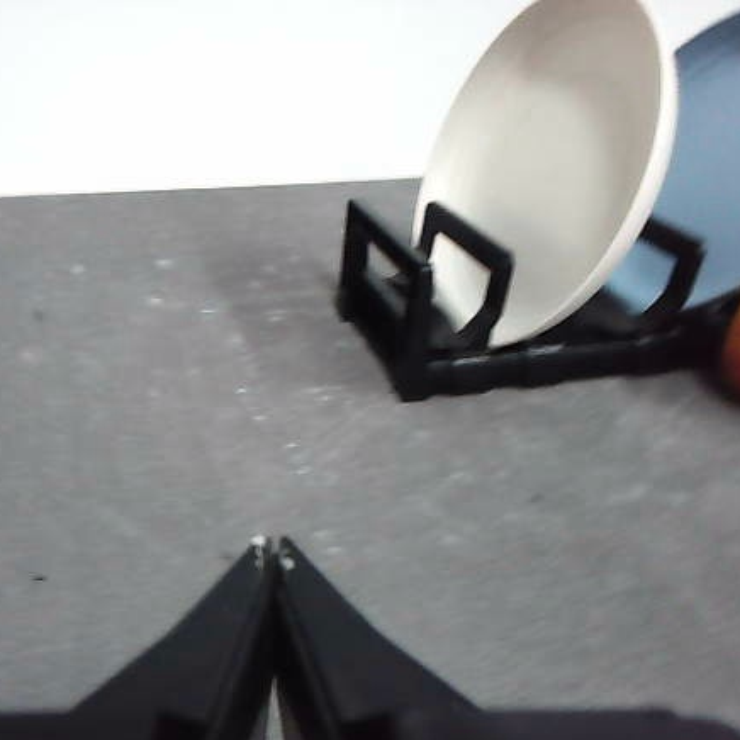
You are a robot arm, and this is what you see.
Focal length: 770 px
- the rack at pixel 430,325 separation from fingertips (inches): 13
